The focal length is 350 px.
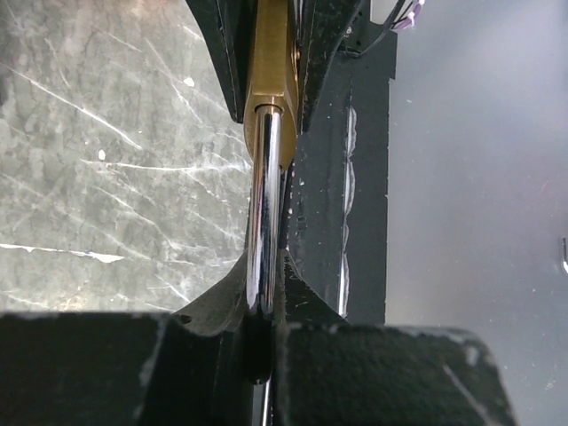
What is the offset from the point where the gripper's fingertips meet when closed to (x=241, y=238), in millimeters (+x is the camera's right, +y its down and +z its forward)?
(-33, 4, 179)

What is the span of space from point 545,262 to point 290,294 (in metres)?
0.522

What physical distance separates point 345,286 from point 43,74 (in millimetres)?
332

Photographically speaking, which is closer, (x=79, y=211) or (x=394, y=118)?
(x=79, y=211)

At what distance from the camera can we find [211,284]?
0.312 meters

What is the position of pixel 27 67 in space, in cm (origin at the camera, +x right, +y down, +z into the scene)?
(-21.1, -12.2, 28.4)

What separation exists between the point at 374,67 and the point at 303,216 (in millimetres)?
206

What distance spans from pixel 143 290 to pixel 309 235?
0.162 metres

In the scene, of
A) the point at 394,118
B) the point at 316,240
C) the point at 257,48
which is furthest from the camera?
the point at 394,118

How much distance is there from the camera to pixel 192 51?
33.7 centimetres

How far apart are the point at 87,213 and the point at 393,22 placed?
405 mm

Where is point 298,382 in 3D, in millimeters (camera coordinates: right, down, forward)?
(1, 15, 31)

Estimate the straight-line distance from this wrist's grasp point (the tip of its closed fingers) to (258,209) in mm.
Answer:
60

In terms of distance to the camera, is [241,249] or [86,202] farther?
[241,249]

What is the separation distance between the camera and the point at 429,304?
0.390m

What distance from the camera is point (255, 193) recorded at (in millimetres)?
94

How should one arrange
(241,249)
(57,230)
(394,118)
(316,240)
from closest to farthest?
(57,230) → (241,249) → (316,240) → (394,118)

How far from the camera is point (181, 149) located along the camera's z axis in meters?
0.320

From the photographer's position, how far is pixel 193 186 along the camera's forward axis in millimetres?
319

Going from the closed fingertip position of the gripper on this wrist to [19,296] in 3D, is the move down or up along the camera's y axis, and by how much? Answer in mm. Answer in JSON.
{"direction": "down", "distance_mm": 44}

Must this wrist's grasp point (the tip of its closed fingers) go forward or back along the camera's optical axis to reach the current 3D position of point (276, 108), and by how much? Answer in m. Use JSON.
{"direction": "back", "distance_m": 0.052}

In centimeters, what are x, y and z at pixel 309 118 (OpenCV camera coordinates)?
(1.0, -3.5, 12.6)

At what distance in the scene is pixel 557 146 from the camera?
1.702 ft

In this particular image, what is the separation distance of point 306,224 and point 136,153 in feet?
0.567

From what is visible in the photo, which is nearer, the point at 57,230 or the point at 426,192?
the point at 57,230

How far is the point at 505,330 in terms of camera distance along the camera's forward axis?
16.80 inches

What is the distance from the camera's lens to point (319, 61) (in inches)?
4.04
